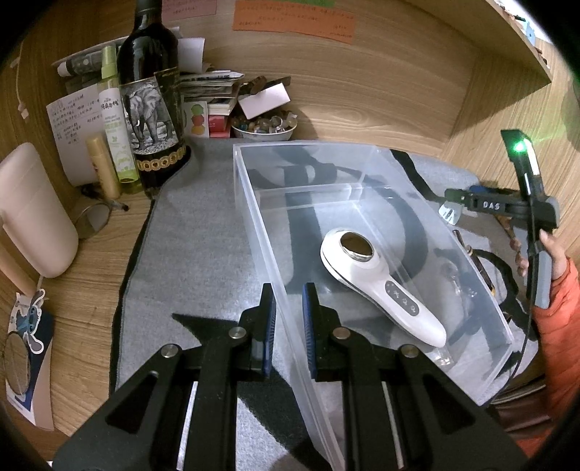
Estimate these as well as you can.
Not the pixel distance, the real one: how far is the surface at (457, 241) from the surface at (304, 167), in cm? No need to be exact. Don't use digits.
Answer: Seventeen centimetres.
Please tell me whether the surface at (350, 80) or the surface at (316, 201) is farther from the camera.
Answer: The surface at (350, 80).
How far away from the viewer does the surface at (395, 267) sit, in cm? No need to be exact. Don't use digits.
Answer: Twenty-two centimetres.
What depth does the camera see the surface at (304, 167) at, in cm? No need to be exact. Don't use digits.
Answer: Twenty-three centimetres.
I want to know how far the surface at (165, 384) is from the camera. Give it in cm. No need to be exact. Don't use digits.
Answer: Five centimetres.
